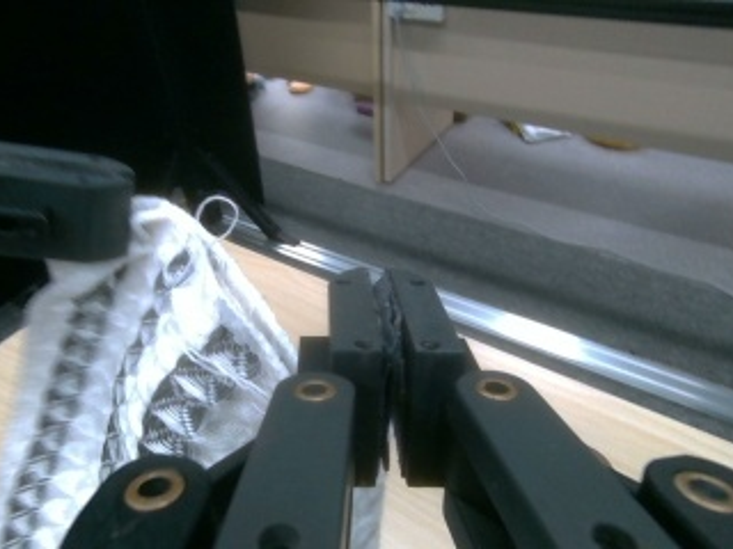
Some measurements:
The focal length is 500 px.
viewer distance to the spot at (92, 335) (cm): 14.1
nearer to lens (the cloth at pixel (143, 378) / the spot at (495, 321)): cloth at pixel (143, 378)
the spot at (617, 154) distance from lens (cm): 201.2
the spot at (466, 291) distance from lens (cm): 147.8
